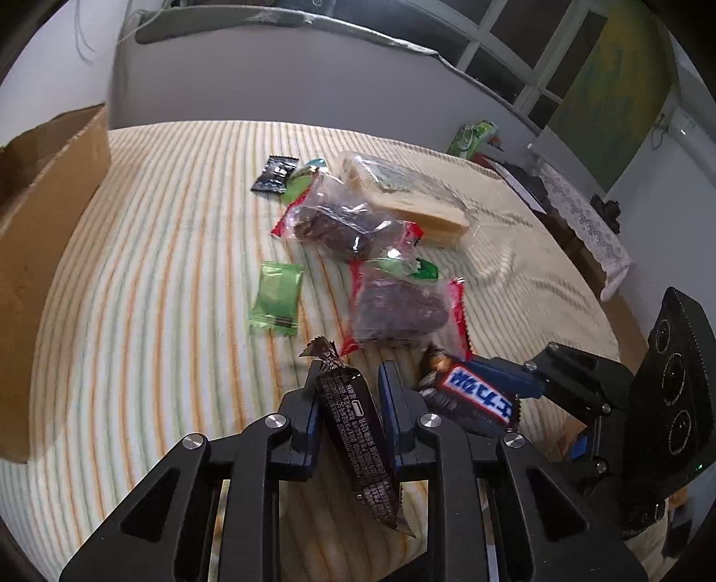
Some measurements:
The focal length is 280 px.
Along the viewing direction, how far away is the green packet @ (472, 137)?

77 centimeters

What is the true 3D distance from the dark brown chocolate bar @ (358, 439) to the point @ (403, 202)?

17 centimeters

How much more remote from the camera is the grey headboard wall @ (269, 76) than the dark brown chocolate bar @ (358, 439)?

42 centimeters

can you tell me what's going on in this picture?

a black gripper is over a striped cloth with various wrapped snacks on it, with a cardboard box off to the left.

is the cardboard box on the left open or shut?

open

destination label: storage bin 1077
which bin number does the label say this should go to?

bin 1077

